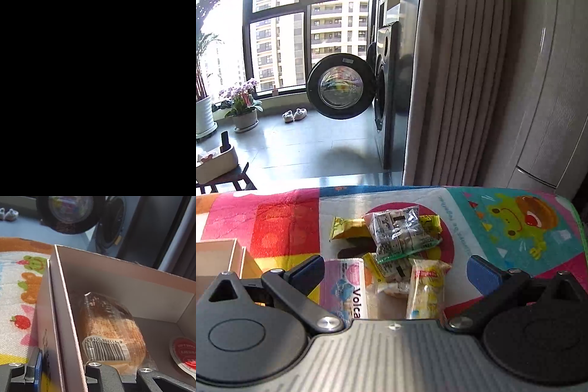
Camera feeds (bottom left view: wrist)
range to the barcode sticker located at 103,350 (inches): 6.6
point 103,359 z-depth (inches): 6.4
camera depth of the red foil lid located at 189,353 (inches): 9.6
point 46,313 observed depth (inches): 6.5
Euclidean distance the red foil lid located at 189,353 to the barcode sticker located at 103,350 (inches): 5.1
